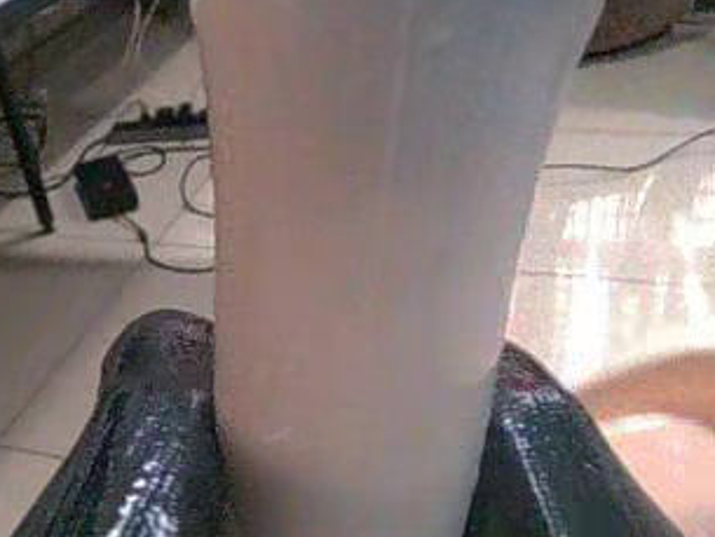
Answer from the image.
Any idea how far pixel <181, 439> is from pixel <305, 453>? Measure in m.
0.009 metres
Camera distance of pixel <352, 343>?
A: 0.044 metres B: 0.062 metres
B
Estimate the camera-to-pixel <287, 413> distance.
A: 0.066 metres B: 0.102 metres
A
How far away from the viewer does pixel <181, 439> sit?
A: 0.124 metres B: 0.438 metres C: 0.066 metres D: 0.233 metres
C
